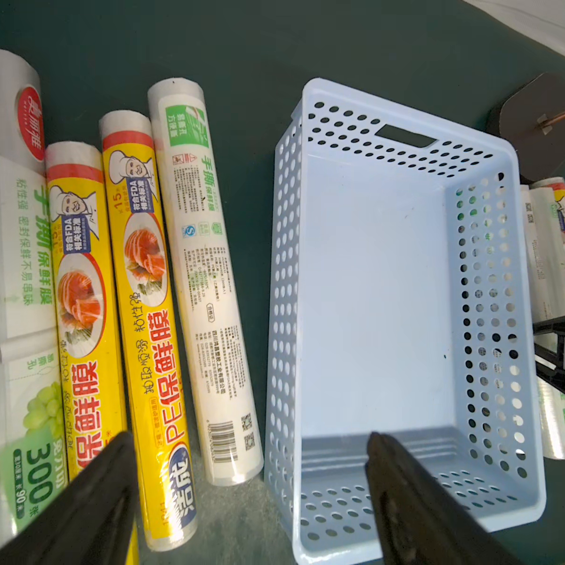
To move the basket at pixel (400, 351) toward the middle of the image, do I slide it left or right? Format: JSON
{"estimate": "left"}

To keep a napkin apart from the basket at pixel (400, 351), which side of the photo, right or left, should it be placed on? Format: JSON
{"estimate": "left"}

